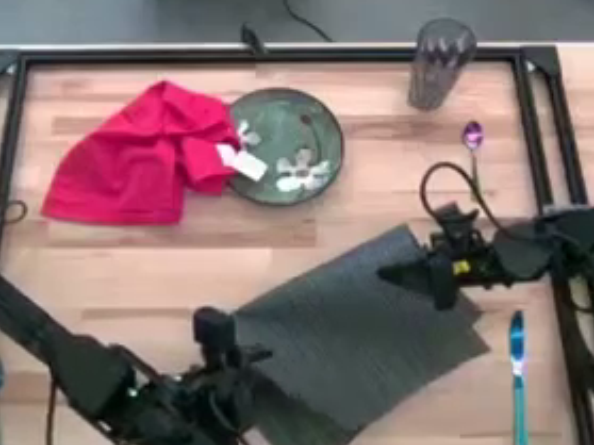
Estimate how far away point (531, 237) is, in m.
0.794
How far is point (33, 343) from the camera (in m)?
0.669
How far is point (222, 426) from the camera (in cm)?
74.4
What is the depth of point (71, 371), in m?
0.684
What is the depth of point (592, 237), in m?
0.824
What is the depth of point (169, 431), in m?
0.661
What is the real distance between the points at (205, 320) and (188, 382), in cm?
7.1
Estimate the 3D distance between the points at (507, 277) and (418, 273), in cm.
11.1
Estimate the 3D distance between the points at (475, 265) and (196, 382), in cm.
38.0
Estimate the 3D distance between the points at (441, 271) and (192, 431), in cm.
34.5
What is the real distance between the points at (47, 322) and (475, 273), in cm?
52.6
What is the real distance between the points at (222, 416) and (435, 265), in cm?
30.5
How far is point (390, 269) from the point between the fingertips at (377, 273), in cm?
2.2
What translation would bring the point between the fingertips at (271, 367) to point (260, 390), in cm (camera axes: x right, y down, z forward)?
-1.4, 2.3, -1.8
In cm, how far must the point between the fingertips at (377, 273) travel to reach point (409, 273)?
4.5
